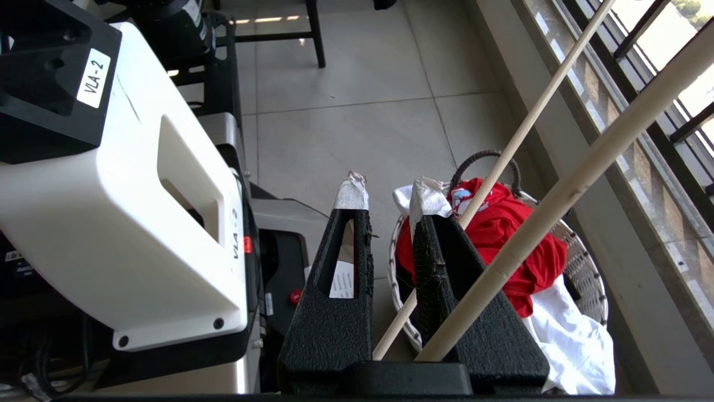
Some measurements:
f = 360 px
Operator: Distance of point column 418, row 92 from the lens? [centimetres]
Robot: 123.4 cm
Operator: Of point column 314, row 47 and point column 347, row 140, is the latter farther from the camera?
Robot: no
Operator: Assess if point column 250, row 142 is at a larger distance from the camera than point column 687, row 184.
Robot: yes
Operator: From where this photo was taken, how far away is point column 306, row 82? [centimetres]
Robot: 125.6 cm
